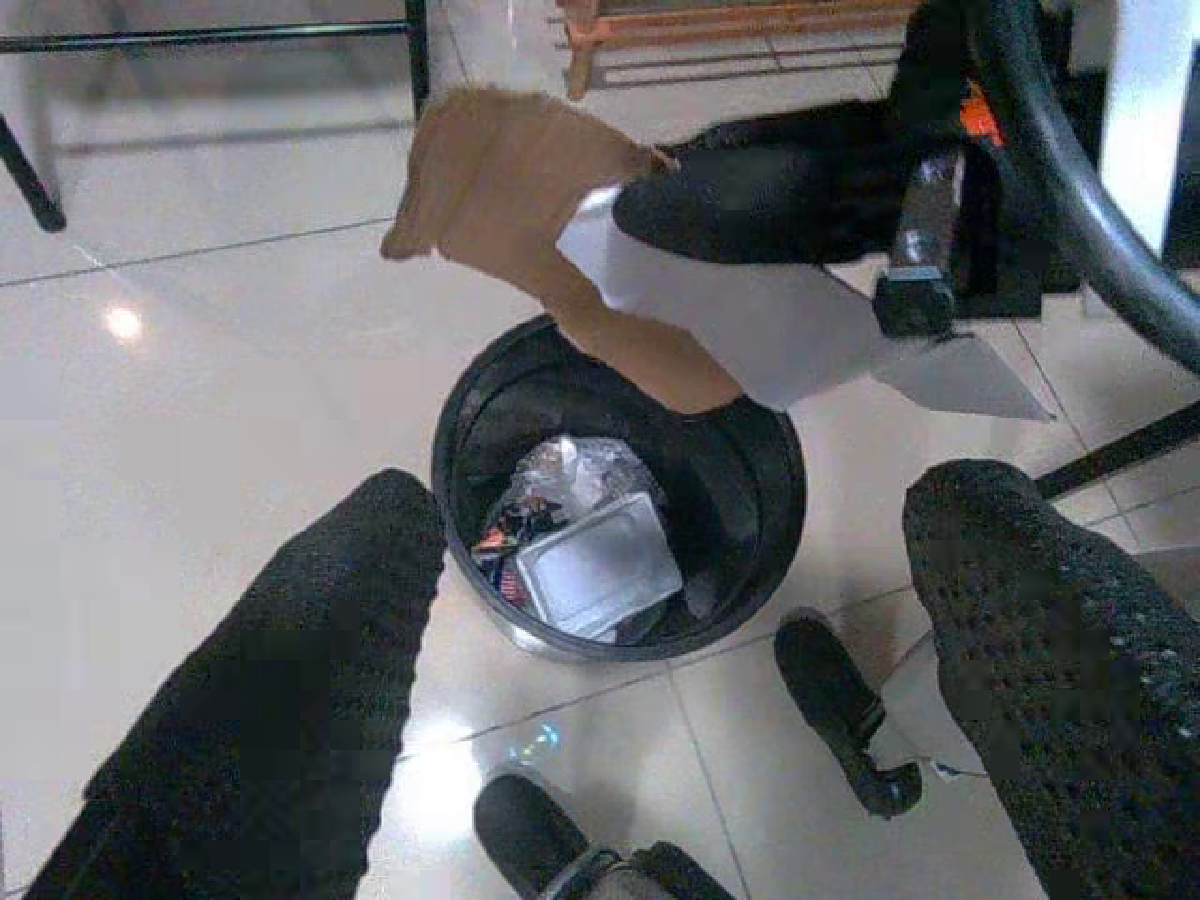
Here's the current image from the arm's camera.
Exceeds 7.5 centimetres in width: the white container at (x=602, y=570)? yes
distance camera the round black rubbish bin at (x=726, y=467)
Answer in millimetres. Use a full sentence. Relative to the camera, the round black rubbish bin at (x=726, y=467) sits at a depth of 617 millimetres.
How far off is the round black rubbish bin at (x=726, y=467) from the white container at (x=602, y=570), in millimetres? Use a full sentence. The distance separating the white container at (x=602, y=570) and the round black rubbish bin at (x=726, y=467) is roughly 150 millimetres.
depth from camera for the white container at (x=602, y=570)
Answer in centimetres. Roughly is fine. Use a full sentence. The white container at (x=602, y=570) sits 68 centimetres from the camera.
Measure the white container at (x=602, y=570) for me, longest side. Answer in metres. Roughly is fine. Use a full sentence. The longest measurement of the white container at (x=602, y=570) is around 0.13 metres.
